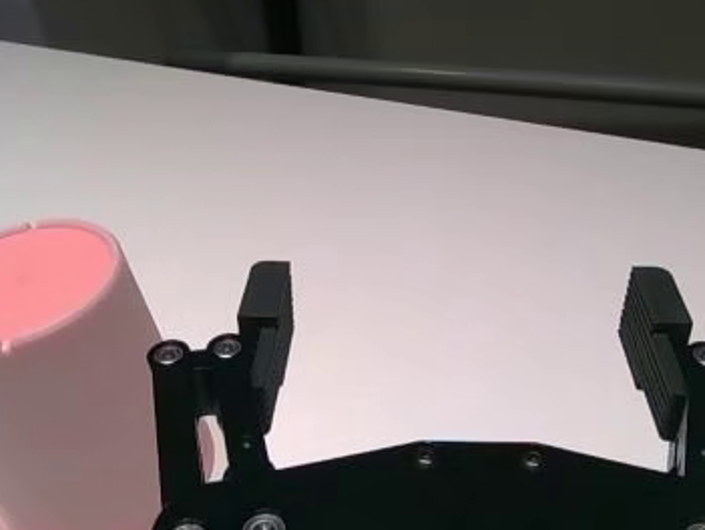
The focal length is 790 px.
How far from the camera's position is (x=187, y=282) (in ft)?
1.105

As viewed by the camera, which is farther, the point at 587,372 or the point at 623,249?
the point at 623,249

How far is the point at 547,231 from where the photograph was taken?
340 mm

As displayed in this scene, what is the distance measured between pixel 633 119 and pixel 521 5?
0.579 feet

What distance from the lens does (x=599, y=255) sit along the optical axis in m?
0.325

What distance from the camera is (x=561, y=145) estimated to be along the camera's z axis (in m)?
0.392

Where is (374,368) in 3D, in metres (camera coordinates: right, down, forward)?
(0.008, 0.037, 0.289)

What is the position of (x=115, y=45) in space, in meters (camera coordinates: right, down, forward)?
(-0.212, -0.198, 0.709)

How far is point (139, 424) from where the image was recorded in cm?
21.9

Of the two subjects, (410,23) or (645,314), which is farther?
(410,23)

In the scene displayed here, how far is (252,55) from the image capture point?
0.779 meters

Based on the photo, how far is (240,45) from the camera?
3.078ft

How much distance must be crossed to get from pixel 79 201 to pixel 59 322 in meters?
0.212

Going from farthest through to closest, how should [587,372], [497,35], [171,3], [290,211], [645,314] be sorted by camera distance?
[497,35], [171,3], [290,211], [587,372], [645,314]

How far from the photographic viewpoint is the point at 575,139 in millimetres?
396

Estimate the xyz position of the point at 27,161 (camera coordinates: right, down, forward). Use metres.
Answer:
(-0.171, -0.055, 0.425)

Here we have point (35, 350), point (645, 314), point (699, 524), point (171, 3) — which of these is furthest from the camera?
point (171, 3)

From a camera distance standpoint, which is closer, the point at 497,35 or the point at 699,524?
the point at 699,524

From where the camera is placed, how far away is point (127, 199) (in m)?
0.389

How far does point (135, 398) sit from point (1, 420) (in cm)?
3.2

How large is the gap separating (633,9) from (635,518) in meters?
0.808

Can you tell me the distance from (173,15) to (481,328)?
0.614 metres

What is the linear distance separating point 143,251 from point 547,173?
19.0 cm
